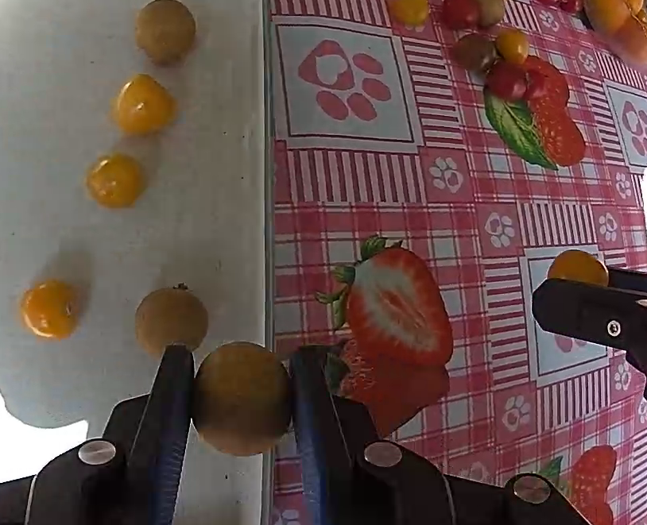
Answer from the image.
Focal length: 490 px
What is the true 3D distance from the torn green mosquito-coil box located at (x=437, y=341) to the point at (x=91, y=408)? This photo doesn't show any torn green mosquito-coil box.
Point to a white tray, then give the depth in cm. (x=263, y=137), 17.4 cm
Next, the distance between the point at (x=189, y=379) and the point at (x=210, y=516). Approx. 10.0 cm.
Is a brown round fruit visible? Yes.
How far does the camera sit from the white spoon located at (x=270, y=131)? I don't see a white spoon.
